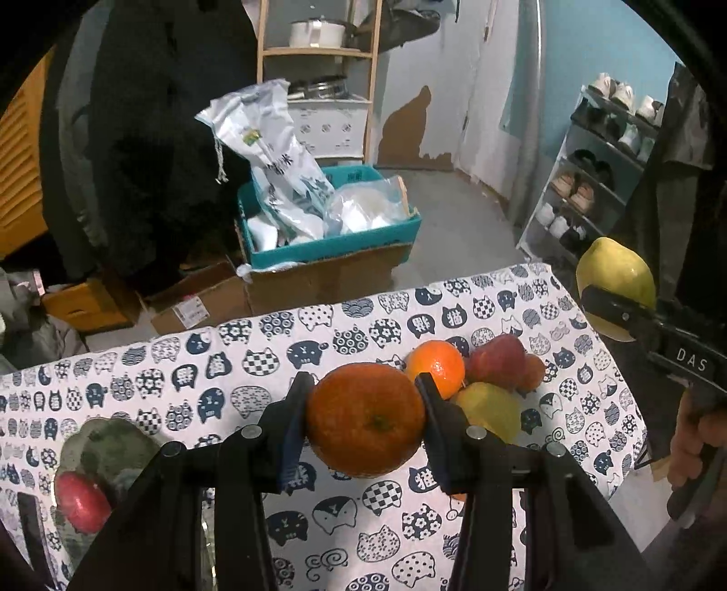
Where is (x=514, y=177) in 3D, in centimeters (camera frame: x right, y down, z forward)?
(92.1, -78.5, 137.4)

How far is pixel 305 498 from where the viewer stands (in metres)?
0.21

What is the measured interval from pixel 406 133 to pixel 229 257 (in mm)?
1345

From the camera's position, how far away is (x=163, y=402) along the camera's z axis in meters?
0.25

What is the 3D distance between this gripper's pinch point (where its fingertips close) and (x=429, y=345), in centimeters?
17.5

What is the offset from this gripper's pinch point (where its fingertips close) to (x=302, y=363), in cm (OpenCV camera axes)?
(-6.6, 2.8, 17.3)

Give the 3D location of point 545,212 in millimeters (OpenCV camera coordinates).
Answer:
(801, -415, 979)

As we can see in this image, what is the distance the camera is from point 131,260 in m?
0.41

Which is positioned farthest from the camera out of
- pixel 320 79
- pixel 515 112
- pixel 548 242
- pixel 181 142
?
pixel 515 112

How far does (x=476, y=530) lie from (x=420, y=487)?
0.795 ft

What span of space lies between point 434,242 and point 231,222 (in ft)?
2.71

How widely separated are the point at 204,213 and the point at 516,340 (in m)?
0.60

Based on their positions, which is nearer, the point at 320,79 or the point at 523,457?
the point at 523,457

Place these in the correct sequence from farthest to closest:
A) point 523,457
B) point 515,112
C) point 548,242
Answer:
point 515,112 → point 548,242 → point 523,457

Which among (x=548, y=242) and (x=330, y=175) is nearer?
(x=330, y=175)

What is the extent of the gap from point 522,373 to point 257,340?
1.018ft

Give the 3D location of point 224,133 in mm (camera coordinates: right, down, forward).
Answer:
(-226, -284, 353)

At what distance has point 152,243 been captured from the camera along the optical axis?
17.23 inches

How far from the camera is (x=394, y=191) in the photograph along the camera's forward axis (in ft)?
1.67

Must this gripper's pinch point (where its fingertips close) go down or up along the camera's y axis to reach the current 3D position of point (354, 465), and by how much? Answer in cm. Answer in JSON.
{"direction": "down", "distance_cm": 1.8}

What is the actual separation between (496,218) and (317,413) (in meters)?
1.60

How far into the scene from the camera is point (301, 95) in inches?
23.27

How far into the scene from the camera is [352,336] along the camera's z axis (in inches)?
13.09

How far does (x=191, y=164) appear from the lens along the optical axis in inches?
16.61

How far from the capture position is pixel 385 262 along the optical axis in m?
0.60

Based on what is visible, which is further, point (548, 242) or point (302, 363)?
point (548, 242)

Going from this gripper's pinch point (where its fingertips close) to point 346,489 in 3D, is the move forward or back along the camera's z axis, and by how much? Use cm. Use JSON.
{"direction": "forward", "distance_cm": 9.6}
